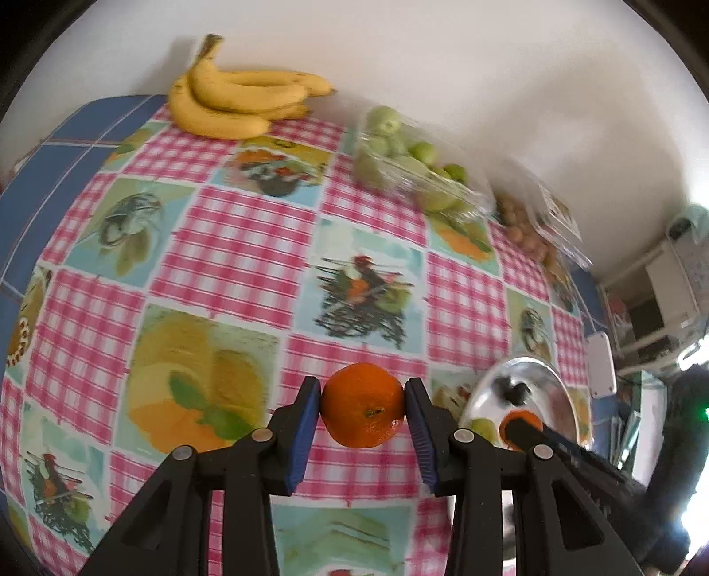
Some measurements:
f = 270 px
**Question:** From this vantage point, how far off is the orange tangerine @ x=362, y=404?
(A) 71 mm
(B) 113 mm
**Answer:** (B) 113 mm

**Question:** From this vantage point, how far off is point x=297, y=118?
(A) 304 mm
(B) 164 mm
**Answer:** (A) 304 mm

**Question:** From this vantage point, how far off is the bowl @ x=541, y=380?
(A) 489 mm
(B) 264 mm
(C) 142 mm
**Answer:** (B) 264 mm

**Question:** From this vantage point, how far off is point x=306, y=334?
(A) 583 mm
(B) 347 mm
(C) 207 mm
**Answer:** (C) 207 mm

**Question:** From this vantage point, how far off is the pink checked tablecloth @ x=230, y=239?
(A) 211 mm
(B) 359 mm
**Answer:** (A) 211 mm

